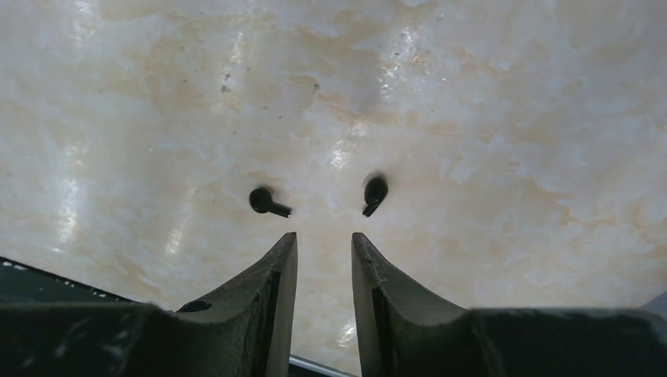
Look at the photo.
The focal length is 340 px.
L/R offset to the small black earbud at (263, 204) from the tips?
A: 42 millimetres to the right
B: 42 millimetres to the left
B
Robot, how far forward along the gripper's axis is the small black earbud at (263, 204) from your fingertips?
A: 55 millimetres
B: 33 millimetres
A
